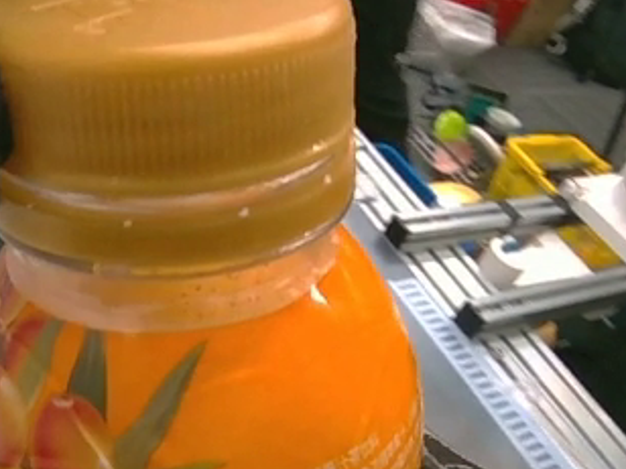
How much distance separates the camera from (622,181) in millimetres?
964

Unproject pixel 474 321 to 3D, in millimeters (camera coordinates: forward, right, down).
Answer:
(759, 148, 82)

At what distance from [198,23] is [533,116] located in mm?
3364

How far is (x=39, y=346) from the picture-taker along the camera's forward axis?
0.283ft

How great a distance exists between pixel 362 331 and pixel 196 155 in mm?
32

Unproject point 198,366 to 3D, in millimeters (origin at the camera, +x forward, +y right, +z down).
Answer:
(82, -12, 14)

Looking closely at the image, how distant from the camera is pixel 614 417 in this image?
0.966 meters

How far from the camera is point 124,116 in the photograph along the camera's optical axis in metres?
0.073

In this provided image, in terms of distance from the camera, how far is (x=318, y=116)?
0.082 m

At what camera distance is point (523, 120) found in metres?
3.232

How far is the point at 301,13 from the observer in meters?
0.084

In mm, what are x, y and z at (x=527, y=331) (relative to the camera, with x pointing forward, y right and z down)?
(805, 208, 97)

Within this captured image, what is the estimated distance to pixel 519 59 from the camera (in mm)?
3740

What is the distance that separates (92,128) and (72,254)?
14 mm

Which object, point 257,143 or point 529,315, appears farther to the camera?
point 529,315

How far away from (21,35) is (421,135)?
2831 mm

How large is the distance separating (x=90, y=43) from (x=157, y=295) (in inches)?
0.99

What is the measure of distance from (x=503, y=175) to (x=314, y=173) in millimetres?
2546

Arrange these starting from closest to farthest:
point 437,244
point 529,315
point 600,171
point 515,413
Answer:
1. point 515,413
2. point 529,315
3. point 437,244
4. point 600,171

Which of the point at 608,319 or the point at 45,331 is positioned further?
the point at 608,319

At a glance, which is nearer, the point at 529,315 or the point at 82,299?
the point at 82,299

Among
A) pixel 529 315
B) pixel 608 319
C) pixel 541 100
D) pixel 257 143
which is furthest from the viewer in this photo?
pixel 541 100

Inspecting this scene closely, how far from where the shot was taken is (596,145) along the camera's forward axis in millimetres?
3300
